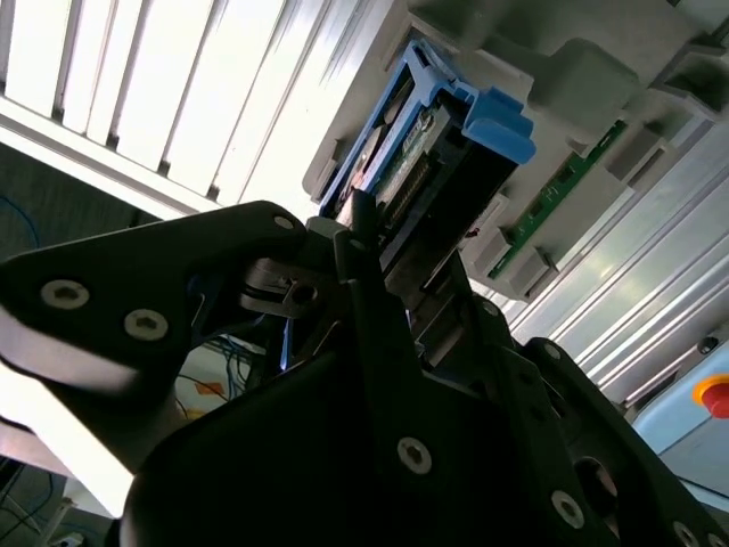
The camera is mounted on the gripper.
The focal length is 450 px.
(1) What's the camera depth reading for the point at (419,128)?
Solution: about 0.148 meters
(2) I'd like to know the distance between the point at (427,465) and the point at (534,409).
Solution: about 0.030 meters
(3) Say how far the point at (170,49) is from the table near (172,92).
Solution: about 0.028 meters
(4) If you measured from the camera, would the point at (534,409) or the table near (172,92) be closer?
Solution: the point at (534,409)
